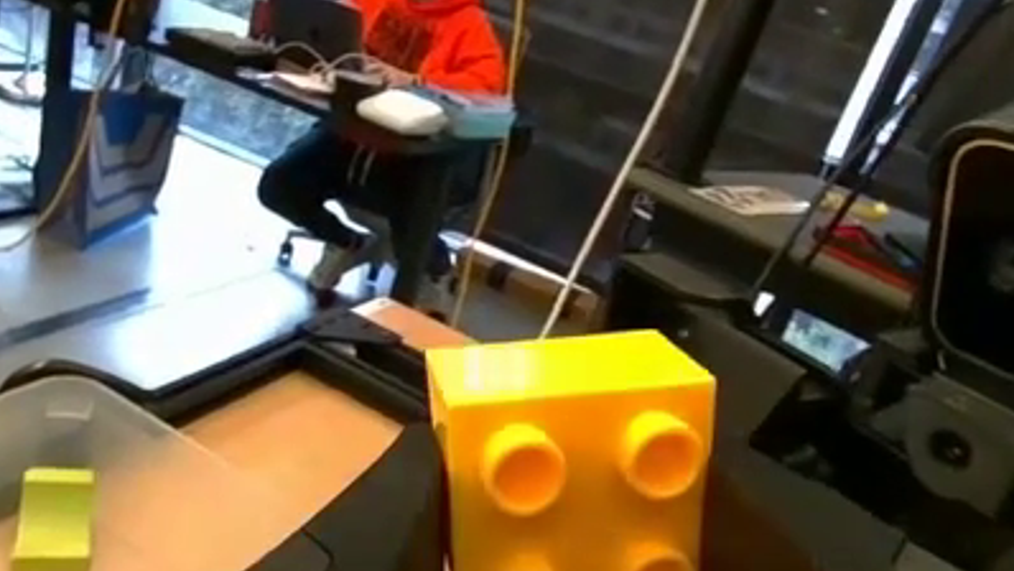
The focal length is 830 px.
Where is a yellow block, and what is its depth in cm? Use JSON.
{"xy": [59, 488], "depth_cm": 37.7}
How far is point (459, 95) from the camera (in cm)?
217.7
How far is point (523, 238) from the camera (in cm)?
332.9
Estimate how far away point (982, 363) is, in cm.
14.9
